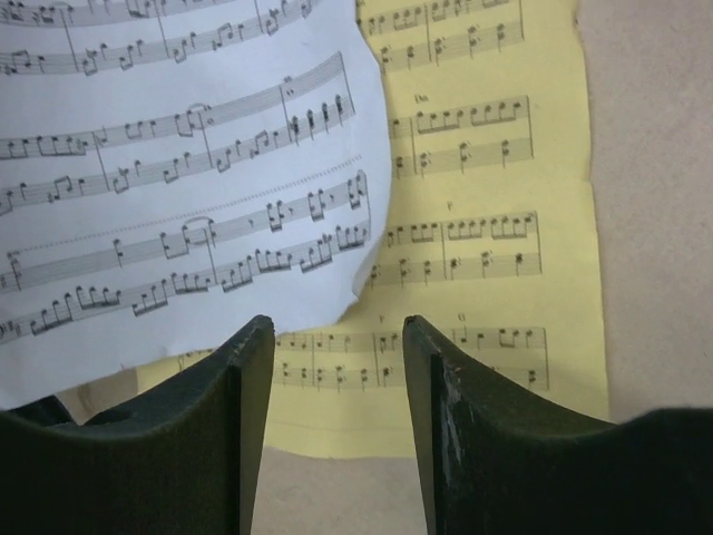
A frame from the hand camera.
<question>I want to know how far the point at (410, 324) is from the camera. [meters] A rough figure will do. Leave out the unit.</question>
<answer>0.14</answer>
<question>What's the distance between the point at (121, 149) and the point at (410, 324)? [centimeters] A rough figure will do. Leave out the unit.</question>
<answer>16</answer>
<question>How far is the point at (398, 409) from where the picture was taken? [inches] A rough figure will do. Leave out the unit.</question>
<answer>8</answer>
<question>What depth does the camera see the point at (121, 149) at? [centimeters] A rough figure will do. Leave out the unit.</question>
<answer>21</answer>
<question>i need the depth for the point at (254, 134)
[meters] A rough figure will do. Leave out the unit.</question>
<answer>0.21</answer>
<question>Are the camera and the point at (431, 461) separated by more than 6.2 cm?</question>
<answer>yes</answer>
